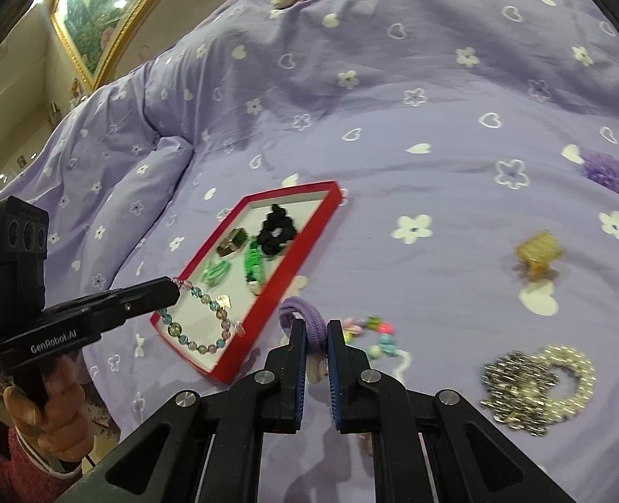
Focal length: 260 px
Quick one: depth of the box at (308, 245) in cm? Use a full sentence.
Along the camera's viewing axis, the box at (308, 245) is 30.8 cm out.
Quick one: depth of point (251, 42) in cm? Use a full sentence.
Along the camera's viewing axis, point (251, 42) is 44.5 cm out.
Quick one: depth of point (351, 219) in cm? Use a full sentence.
Along the camera's viewing axis, point (351, 219) is 31.9 cm out.
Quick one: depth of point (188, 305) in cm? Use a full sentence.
Along the camera's viewing axis, point (188, 305) is 36.2 cm out.
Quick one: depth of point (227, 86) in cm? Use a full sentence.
Along the camera's viewing axis, point (227, 86) is 54.4 cm out.
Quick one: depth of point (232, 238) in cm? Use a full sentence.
Along the camera's viewing axis, point (232, 238) is 39.3 cm out.
